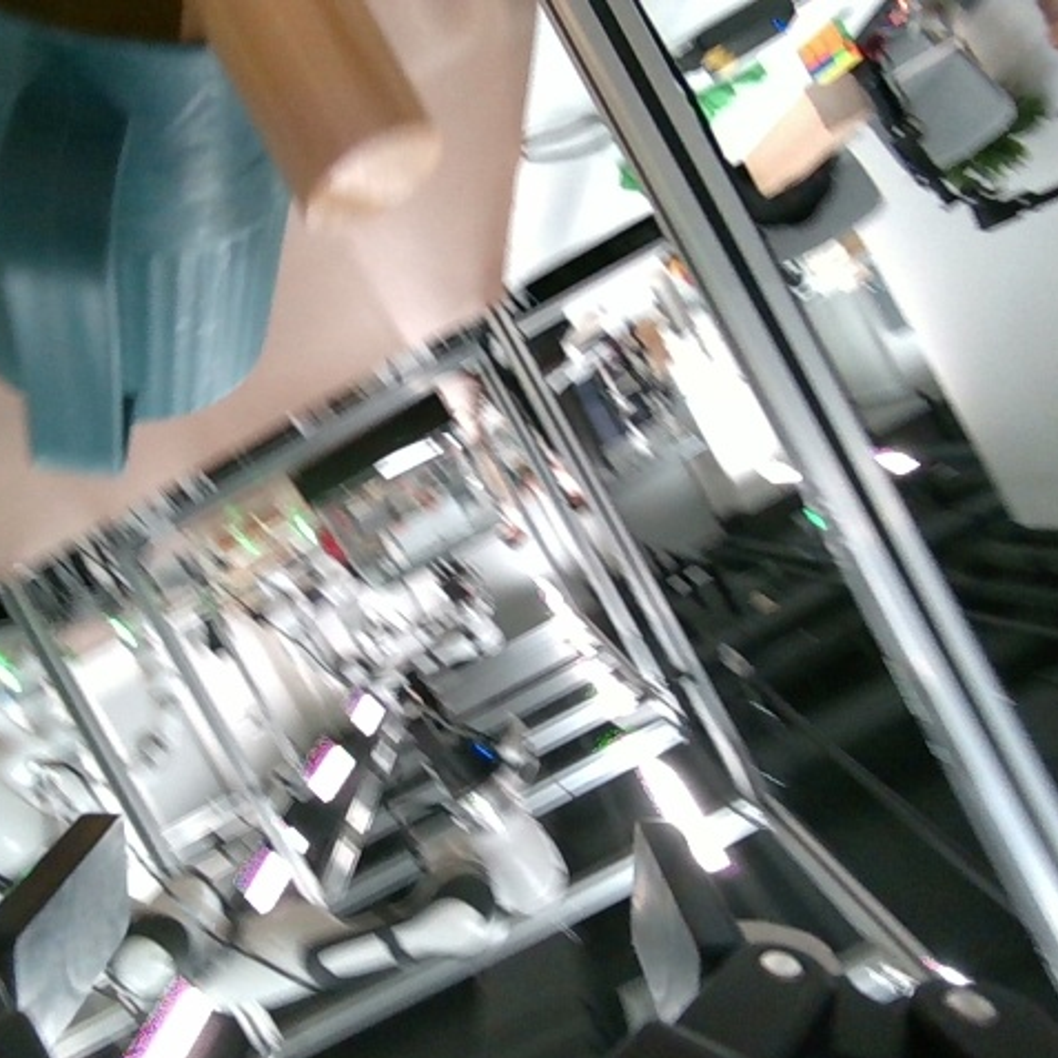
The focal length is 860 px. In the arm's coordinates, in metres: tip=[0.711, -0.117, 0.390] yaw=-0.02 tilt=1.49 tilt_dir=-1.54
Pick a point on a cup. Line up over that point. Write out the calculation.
Cup: at (100, 222)
Where the gripper would land: (89, 360)
Offset right in the picture ≈ 0.019 m
Offset up in the picture ≈ 0.021 m
Picture right, in the arm's axes = (cos(yaw), sin(yaw)) = (cos(-0.02), sin(-0.02)) = (1.000, -0.020)
Picture up, in the arm's axes = (-sin(yaw), cos(yaw)) = (0.020, 1.000)
Move = offset right · picture right + offset up · picture up = 0.019 · (1.000, -0.020) + 0.021 · (0.020, 1.000) = (0.019, 0.021) m
New position = tip + move = (0.711, -0.117) + (0.019, 0.021) = (0.730, -0.096) m
Length of the move = √(0.019² + 0.021²) = 0.028 m
Lined up to begin with (within 0.02 m)? 0.028 ≥ 0.02, so no
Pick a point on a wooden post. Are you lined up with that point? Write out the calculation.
Wooden post: at (322, 100)
Where the gripper would land: (89, 360)
Offset right in the picture ≈ 0.057 m
Offset up in the picture ≈ 0.047 m
Picture right, in the arm's axes = (cos(yaw), sin(yaw)) = (cos(-0.02), sin(-0.02)) = (1.000, -0.020)
Picture up, in the arm's axes = (-sin(yaw), cos(yaw)) = (0.020, 1.000)
Move = offset right · picture right + offset up · picture up = 0.057 · (1.000, -0.020) + 0.047 · (0.020, 1.000) = (0.058, 0.046) m
New position = tip + move = (0.711, -0.117) + (0.058, 0.046) = (0.769, -0.071) m
Length of the move = √(0.058² + 0.046²) = 0.074 m
Lined up (within 0.02 m)? 0.074 ≥ 0.02, so no
